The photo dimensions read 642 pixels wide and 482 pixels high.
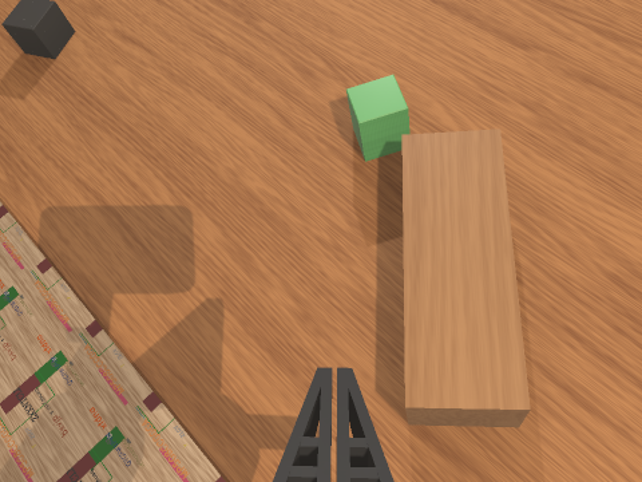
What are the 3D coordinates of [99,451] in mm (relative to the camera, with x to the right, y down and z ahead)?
(-363, 345, 978)

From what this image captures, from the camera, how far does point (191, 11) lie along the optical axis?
0.459 meters

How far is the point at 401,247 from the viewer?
1.100ft

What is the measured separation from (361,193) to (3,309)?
1.017 meters

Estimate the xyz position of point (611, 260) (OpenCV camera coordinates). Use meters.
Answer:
(0.152, 0.010, 0.312)

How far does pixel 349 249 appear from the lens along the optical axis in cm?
34.0

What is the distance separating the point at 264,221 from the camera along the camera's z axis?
0.358m

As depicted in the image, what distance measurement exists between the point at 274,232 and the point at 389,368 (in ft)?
0.349

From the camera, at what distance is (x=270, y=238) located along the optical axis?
35.2 centimetres

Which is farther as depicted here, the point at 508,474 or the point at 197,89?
the point at 197,89

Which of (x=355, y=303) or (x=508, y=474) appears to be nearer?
(x=508, y=474)

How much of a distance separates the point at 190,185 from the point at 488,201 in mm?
187

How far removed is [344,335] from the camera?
0.317 metres

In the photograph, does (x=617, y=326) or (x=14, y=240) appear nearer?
(x=617, y=326)

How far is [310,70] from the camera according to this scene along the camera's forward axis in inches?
16.12

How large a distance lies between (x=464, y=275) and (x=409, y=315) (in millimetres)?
33

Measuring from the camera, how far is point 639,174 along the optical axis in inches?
13.06
